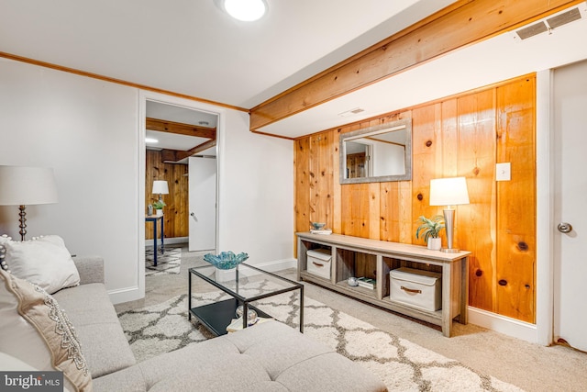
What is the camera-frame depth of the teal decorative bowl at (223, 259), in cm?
223.0
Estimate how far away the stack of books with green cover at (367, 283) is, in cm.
285.2
